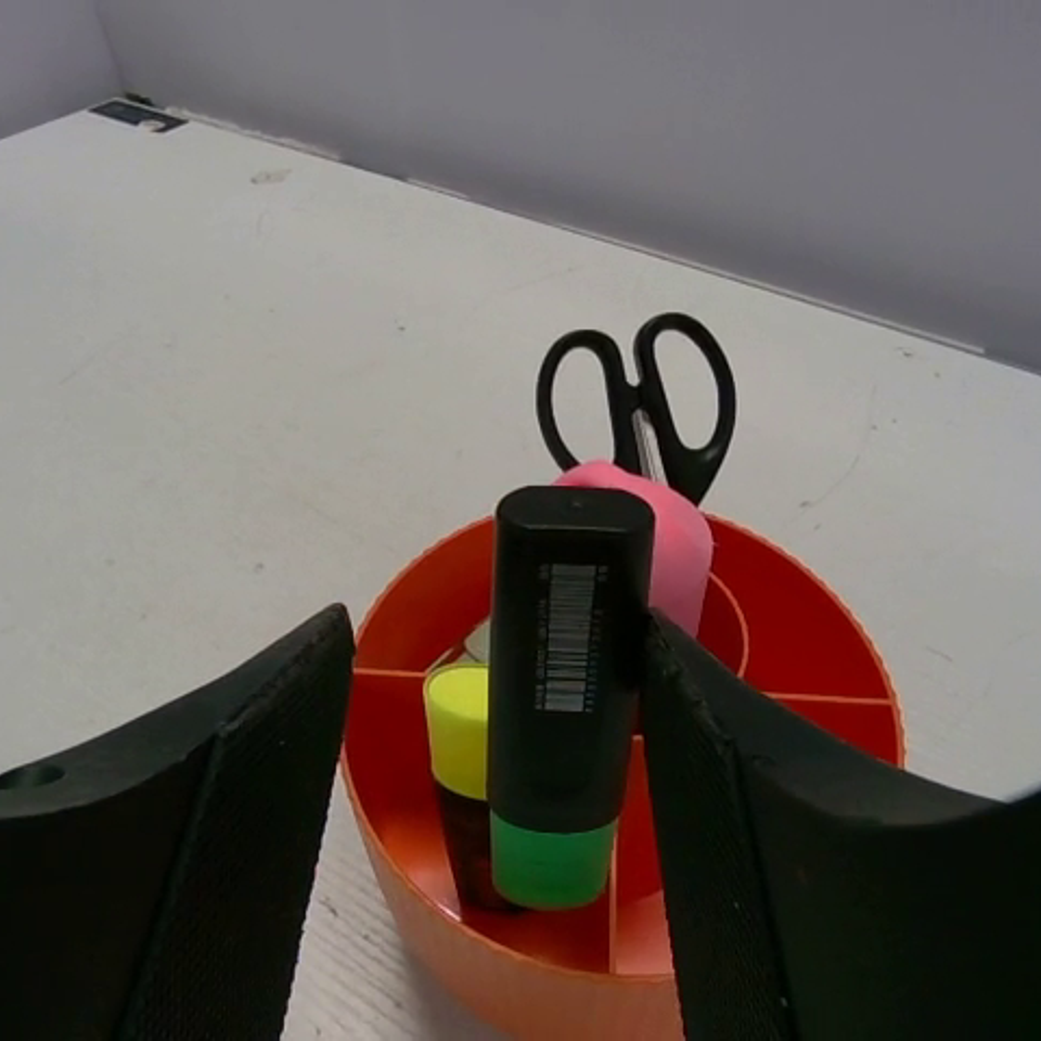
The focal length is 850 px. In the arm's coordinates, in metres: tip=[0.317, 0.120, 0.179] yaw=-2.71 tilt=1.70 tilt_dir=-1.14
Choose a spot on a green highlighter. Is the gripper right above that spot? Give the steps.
Green highlighter: at (567, 695)
Going straight down, the gripper lands at: (491, 627)
Error right in the picture ≈ 0.013 m
Error up in the picture ≈ -0.013 m
Picture right, in the arm's axes = (cos(yaw), sin(yaw)) = (cos(-2.71), sin(-2.71)) = (-0.908, -0.418)
Picture up, in the arm's axes = (-sin(yaw), cos(yaw)) = (0.418, -0.908)
Move = error right × picture right + error up × picture up = 0.013 × (-0.908, -0.418) + (-0.013) × (0.418, -0.908) = (-0.017, 0.006) m
Goal = tip + move = (0.317, 0.120) + (-0.017, 0.006) = (0.300, 0.126) m
Length of the move = √((-0.017)² + 0.006²) = 0.018 m
Lined up (within 0.02 m)? 0.018 < 0.02, so yes
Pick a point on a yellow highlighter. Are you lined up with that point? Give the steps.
Yellow highlighter: at (458, 727)
Going straight down, the gripper lands at: (491, 627)
Error right in the picture ≈ -0.009 m
Error up in the picture ≈ 0.001 m
Picture right, in the arm's axes = (cos(yaw), sin(yaw)) = (cos(-2.71), sin(-2.71)) = (-0.908, -0.418)
Picture up, in the arm's axes = (-sin(yaw), cos(yaw)) = (0.418, -0.908)
Move = error right × picture right + error up × picture up = -0.009 × (-0.908, -0.418) + 0.001 × (0.418, -0.908) = (0.009, 0.003) m
Goal = tip + move = (0.317, 0.120) + (0.009, 0.003) = (0.326, 0.123) m
Length of the move = √(0.009² + 0.003²) = 0.009 m
Lined up (within 0.02 m)? 0.009 < 0.02, so yes
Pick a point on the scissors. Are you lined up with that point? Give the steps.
Scissors: at (638, 391)
Going straight down, the gripper lands at: (491, 627)
Error right in the picture ≈ 0.041 m
Error up in the picture ≈ 0.129 m
Picture right, in the arm's axes = (cos(yaw), sin(yaw)) = (cos(-2.71), sin(-2.71)) = (-0.908, -0.418)
Picture up, in the arm's axes = (-sin(yaw), cos(yaw)) = (0.418, -0.908)
Move = error right × picture right + error up × picture up = 0.041 × (-0.908, -0.418) + 0.129 × (0.418, -0.908) = (0.017, -0.134) m
Goal = tip + move = (0.317, 0.120) + (0.017, -0.134) = (0.334, -0.014) m
Length of the move = √(0.017² + (-0.134)²) = 0.135 m
Lined up (within 0.02 m)? 0.135 ≥ 0.02, so no
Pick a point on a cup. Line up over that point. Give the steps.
Cup: at (788, 651)
Going straight down, the gripper lands at: (491, 627)
Error right in the picture ≈ 0.088 m
Error up in the picture ≈ 0.073 m (measured parallel to the ground, though from here the point appears below the landing spot)
Picture right, in the arm's axes = (cos(yaw), sin(yaw)) = (cos(-2.71), sin(-2.71)) = (-0.908, -0.418)
Picture up, in the arm's axes = (-sin(yaw), cos(yaw)) = (0.418, -0.908)
Move = error right × picture right + error up × picture up = 0.088 × (-0.908, -0.418) + 0.073 × (0.418, -0.908) = (-0.049, -0.103) m
Goal = tip + move = (0.317, 0.120) + (-0.049, -0.103) = (0.268, 0.017) m
Length of the move = √((-0.049)² + (-0.103)²) = 0.114 m
Lined up before the move (within 0.02 m)? 0.114 ≥ 0.02, so no
